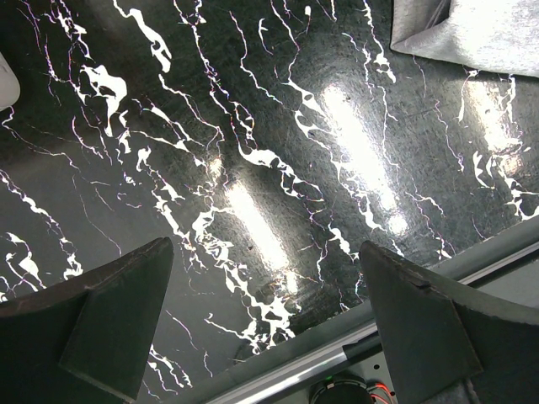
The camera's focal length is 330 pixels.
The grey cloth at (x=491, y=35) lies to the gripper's right.
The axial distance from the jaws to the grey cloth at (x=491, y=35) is 7 inches.
